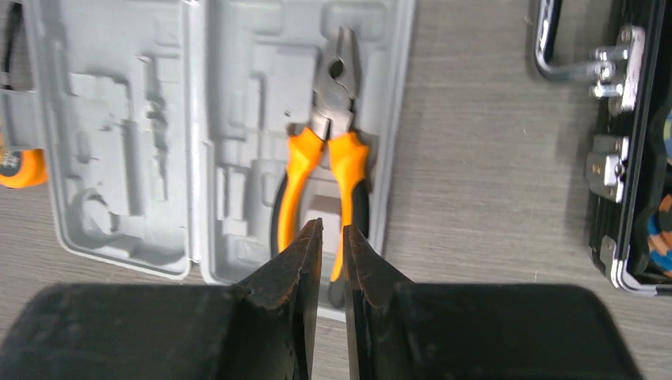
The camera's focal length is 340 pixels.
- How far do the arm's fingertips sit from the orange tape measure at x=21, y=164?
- 0.269 metres
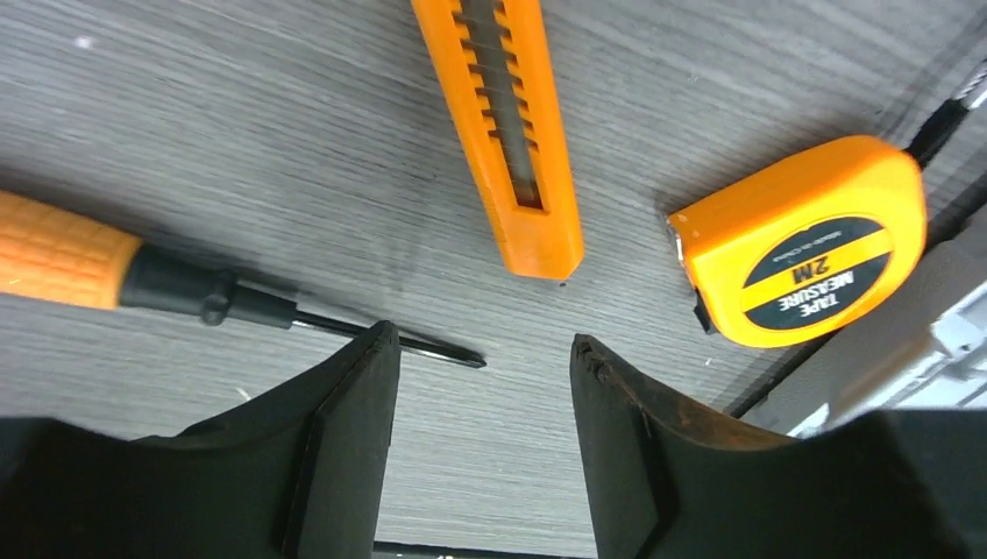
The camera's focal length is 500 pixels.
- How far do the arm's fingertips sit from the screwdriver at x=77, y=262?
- 0.103 metres
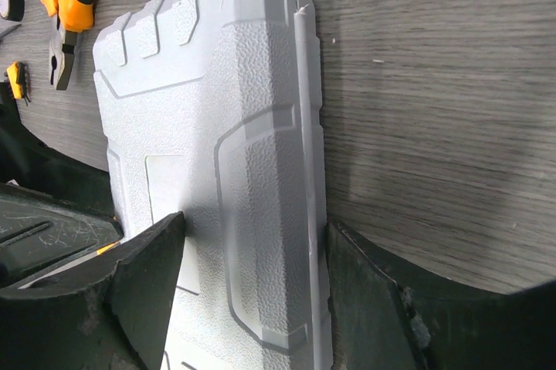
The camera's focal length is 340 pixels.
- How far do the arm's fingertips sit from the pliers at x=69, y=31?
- 0.224 metres
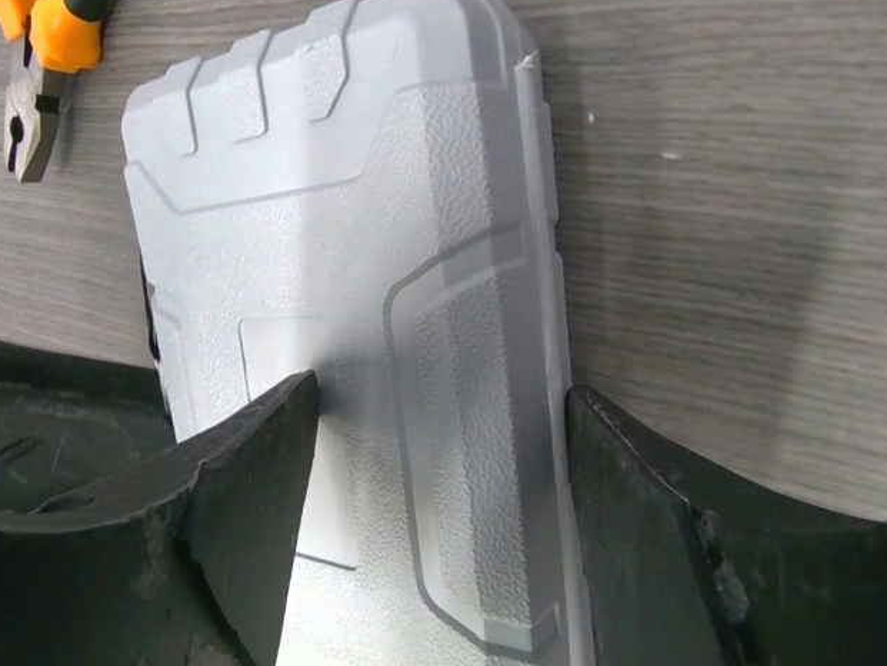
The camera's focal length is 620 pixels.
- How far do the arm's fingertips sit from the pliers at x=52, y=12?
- 0.211 metres
